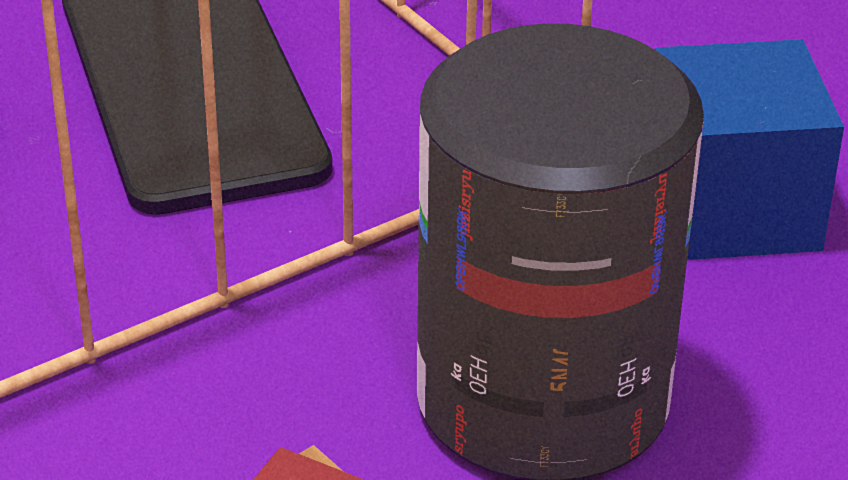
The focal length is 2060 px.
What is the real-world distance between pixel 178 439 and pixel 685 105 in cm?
17.6

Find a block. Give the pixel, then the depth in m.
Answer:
(761, 148), 0.632 m

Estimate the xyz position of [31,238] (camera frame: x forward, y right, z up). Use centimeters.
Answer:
(66.2, -12.6, 0.0)

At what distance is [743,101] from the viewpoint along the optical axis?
2.102ft

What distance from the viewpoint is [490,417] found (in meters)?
0.564

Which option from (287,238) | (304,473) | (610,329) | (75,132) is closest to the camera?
(304,473)

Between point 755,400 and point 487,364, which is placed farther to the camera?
point 755,400

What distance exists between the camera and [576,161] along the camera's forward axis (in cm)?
51.3

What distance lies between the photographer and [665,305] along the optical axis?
55.2 cm

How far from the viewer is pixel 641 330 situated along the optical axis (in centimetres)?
54.9

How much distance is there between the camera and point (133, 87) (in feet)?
2.345

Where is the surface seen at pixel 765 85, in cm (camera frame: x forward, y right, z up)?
(64.8, 10.7, 4.9)

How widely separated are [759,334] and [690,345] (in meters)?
0.022

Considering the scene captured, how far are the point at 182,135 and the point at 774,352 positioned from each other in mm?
211

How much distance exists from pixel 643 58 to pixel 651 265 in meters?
0.056

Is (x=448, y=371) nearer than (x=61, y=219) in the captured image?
Yes

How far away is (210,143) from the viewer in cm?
59.7

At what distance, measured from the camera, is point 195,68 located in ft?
2.376
